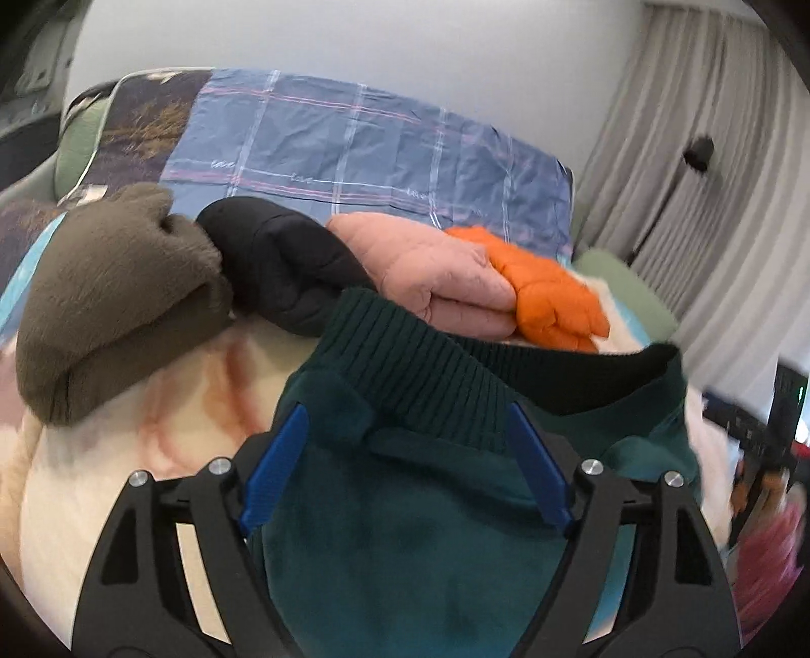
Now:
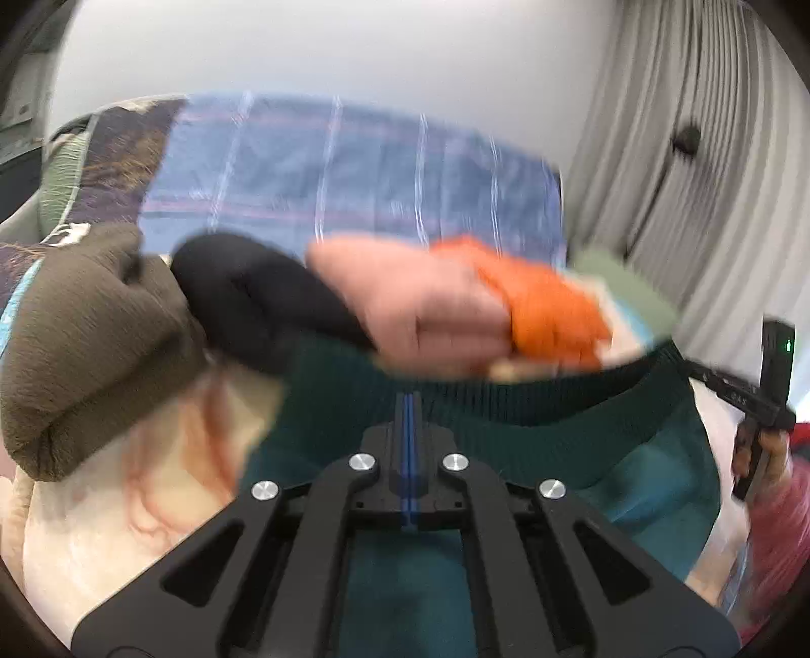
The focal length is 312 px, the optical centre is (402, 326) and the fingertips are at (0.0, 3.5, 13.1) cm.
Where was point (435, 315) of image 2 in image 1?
[448, 289]
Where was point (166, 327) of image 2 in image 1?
[203, 275]
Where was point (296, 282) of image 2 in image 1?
[325, 244]
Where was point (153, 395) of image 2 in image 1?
[176, 345]
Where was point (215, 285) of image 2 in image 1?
[250, 242]
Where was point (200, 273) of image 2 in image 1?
[232, 230]
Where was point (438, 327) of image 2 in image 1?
[450, 302]
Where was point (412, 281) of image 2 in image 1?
[429, 255]
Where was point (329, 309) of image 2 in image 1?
[352, 273]
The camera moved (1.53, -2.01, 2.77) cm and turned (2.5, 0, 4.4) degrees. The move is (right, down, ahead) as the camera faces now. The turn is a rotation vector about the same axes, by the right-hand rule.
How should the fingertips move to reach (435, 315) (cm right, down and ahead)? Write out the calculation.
Match in image 1: (448, 289)
Lens distortion: small
Corrected for the turn = (448, 289) rotated by (-2.5, 0, -4.4) degrees = (445, 299)
Parallax in y = 299 - 315 = -16 px
Pixels from centre = 299 - 326 = -27 px
Depth = (focal length * move down - pixels from centre * move ahead) / parallax = (312 * (-2.01) - (-27) * 2.77) / (-16) = (-627.12 - (-74.79)) / (-16) = -552.33 / (-16) = 34.5 cm
Right of the camera = (x - centre x) * depth / focal length = (435 - 402) * 34.5 / 312 = 3.6 cm
Down from the camera = (y - centre y) * depth / focal length = (315 - 326) * 34.5 / 312 = -1.2 cm
Offset = (right, down, depth) - fingertips = (3.6, -1.2, 34.5) - (0.0, 3.5, 13.1) = (3.6, -4.7, 21.4) cm
Between the fingers? no
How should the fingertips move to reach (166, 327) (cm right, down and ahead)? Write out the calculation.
Match in image 1: (203, 275)
Lens distortion: too large to triangulate
Depth by eye ~ 19.7 cm
Right of the camera ~ -18.9 cm
Down from the camera ~ 0.1 cm
Offset = (right, down, depth) - fingertips = (-18.9, 0.1, 19.7) - (0.0, 3.5, 13.1) = (-18.9, -3.4, 6.6) cm
Between the fingers? no
